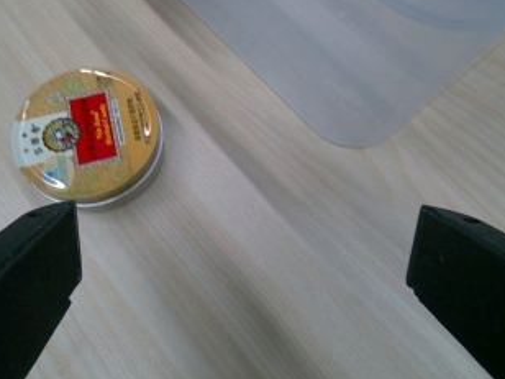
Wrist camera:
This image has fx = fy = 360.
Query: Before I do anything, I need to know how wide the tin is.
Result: 7.0 centimeters.
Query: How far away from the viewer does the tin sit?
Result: 16.6 centimeters.
